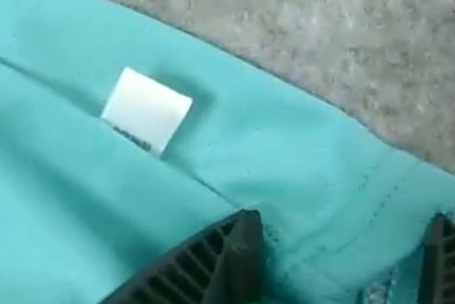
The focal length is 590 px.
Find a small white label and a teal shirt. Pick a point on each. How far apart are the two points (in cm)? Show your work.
Small white label: pixel (147, 111), depth ≈ 12.3 cm
Teal shirt: pixel (7, 198), depth ≈ 11.8 cm
Offset in the image plane ≈ 3.1 cm
Depth offset = 12.3 - 11.8 = 0.5 cm
Total distance = sqrt(offset in the image plane^2 + depth offset^2) = sqrt(3.1^2 + 0.5^2) = 3.1 cm
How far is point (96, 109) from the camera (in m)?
0.123
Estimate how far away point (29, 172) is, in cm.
12.0
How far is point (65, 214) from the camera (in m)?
0.120
